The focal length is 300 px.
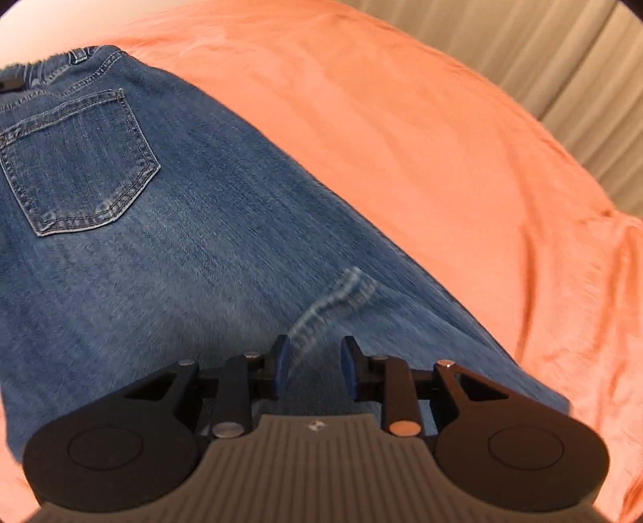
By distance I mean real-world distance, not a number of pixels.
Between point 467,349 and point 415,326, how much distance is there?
0.120 ft

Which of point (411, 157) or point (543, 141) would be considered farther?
point (543, 141)

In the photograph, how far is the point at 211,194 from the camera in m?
0.188

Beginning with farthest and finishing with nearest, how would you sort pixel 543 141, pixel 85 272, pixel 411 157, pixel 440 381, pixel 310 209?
pixel 543 141, pixel 411 157, pixel 310 209, pixel 85 272, pixel 440 381

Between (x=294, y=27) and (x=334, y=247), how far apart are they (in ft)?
1.478

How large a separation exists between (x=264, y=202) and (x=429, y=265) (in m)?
0.128

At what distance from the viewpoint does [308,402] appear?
0.127 m

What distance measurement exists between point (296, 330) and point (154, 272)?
0.294 feet

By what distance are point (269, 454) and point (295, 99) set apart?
30.8cm

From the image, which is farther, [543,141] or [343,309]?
[543,141]

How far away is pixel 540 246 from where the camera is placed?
267 millimetres

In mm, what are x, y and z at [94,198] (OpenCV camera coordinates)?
(-161, -51, 159)

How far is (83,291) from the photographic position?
0.438 feet

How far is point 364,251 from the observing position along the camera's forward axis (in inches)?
7.51

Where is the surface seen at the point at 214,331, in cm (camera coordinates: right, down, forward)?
(-5.6, 3.0, 14.4)

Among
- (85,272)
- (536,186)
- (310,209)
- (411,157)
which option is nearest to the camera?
(85,272)

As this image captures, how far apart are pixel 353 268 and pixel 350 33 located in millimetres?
525

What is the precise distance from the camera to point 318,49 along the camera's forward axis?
1.170 ft

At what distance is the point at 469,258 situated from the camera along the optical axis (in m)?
0.231

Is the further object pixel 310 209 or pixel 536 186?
pixel 536 186

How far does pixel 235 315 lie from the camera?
0.506ft

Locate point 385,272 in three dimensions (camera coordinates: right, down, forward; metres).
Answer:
(0.039, 0.001, 0.187)

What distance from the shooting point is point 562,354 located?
0.672 feet
